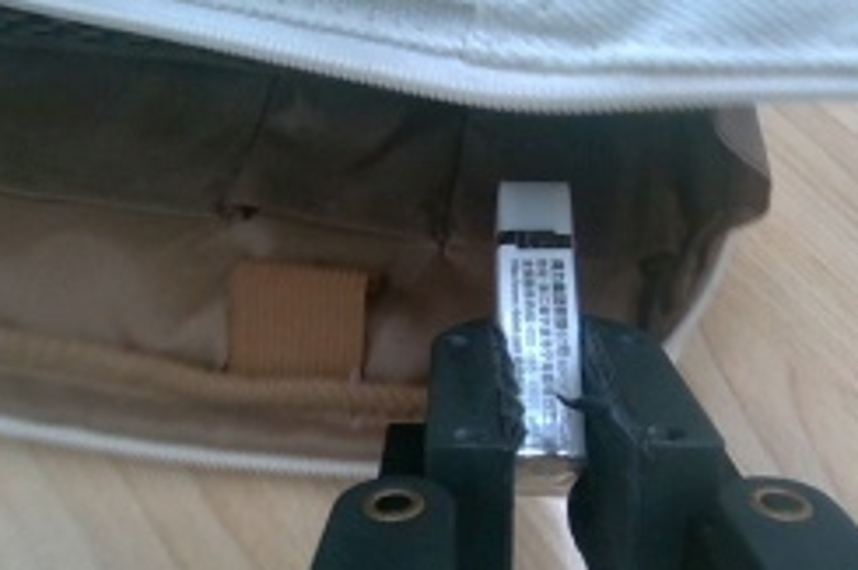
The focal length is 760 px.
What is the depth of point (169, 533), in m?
0.138
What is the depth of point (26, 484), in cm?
14.2
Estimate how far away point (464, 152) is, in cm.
16.2
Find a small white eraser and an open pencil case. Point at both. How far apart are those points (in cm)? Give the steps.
Small white eraser: pixel (537, 312), depth ≈ 9.7 cm
Open pencil case: pixel (344, 26), depth ≈ 8.8 cm
Offset in the image plane ≈ 4.0 cm
Depth offset = 9.7 − 8.8 = 0.9 cm
Distance = √(offset in the image plane² + depth offset²) = √(4.0² + 0.9²) = 4.1 cm
